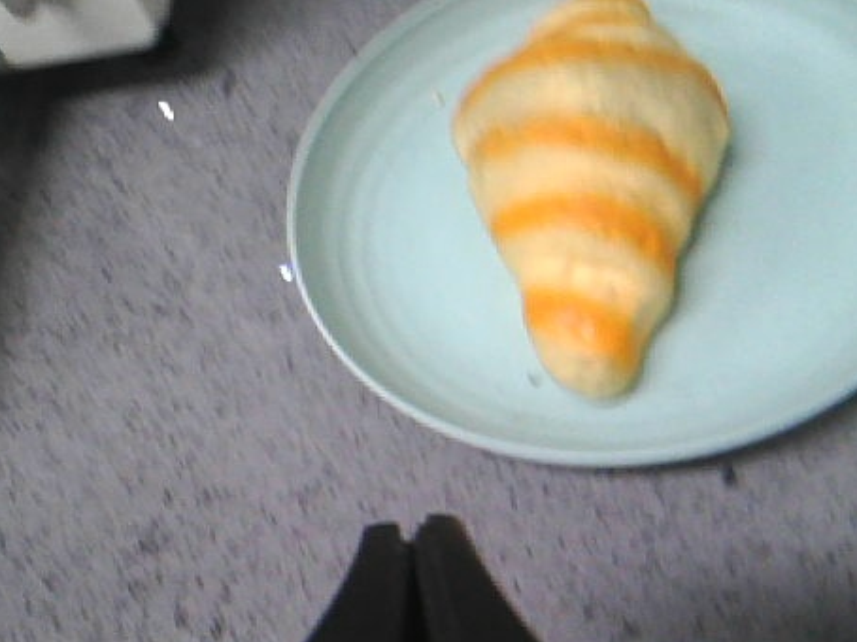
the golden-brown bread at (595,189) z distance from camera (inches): 10.3
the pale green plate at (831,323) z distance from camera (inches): 10.4
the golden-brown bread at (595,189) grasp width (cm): 7.8
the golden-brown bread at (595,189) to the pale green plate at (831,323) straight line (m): 0.077
